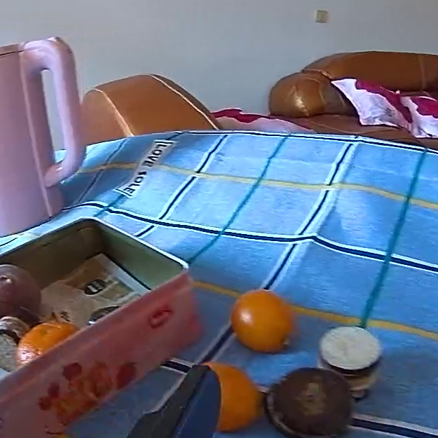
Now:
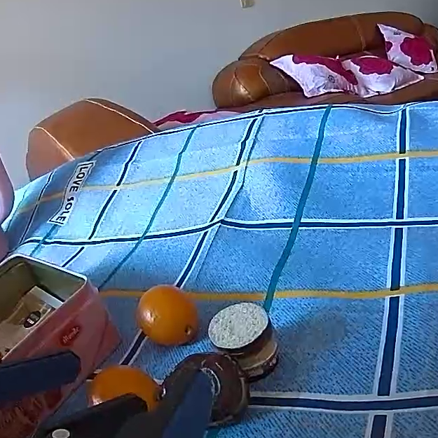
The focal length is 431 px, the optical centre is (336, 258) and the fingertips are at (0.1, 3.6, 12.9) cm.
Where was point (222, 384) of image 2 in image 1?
[330, 400]
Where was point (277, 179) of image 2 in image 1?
[370, 209]
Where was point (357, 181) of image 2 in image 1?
out of view
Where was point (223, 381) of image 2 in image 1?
[332, 398]
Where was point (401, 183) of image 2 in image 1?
out of view
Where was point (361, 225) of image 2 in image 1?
out of view
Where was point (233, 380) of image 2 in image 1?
[344, 400]
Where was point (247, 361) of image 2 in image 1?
[353, 383]
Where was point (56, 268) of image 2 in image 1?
[139, 242]
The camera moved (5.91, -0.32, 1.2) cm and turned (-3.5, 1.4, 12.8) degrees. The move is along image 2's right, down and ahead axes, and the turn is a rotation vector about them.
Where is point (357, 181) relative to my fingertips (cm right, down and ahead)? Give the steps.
Same point in image 1: out of view, so can't triangulate
Depth by eye ≈ 35.6 cm
Right of the camera ≈ 1.8 cm
Down from the camera ≈ -6.5 cm
Offset = (right, down, depth) - fingertips = (1.8, -6.5, 35.6) - (0.1, 3.6, 12.9) = (1.7, -10.1, 22.7) cm
If I closed now, would that point be between the fingertips? no
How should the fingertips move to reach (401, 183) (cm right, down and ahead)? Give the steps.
Same point in image 1: out of view, so can't triangulate
Depth by eye ≈ 34.6 cm
Right of the camera ≈ 5.3 cm
Down from the camera ≈ -6.2 cm
Offset = (right, down, depth) - fingertips = (5.3, -6.2, 34.6) - (0.1, 3.6, 12.9) = (5.2, -9.8, 21.7) cm
If I closed now, would that point be between the fingertips? no
